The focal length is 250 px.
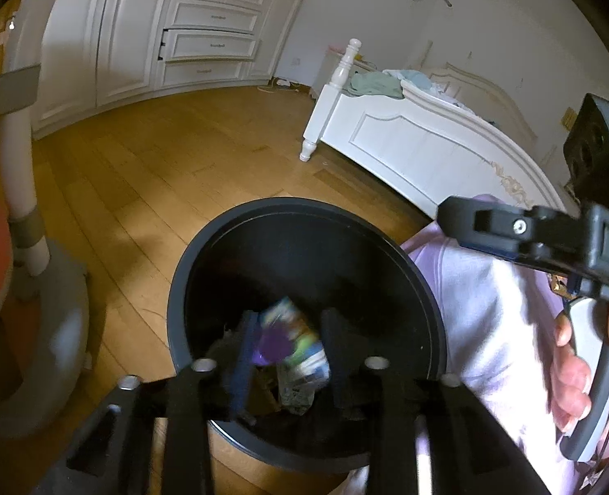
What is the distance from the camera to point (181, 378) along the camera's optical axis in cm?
6.8

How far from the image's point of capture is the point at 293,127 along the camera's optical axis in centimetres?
158.9

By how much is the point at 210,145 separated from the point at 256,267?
3.362ft

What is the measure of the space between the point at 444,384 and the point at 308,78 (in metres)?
2.969

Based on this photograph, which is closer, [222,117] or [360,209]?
[360,209]

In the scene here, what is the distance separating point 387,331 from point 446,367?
10.8cm

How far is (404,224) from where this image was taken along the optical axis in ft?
4.151

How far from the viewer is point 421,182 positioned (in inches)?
42.41

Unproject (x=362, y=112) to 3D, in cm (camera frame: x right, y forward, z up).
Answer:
(27.5, 103.2, 61.8)

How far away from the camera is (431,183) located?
1.054 meters

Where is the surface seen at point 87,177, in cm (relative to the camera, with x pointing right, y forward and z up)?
(-85.9, 71.0, 29.3)

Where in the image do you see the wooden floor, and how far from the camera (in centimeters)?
(164,178), 85.6 centimeters

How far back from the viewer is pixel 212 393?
68 mm

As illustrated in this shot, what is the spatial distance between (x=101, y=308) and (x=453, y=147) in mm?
1368

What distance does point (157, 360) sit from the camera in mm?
471

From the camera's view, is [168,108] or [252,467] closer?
[252,467]

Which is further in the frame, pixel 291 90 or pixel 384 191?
pixel 291 90

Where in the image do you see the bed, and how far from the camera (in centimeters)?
(419, 145), 98.5 centimeters

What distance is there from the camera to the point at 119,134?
945mm
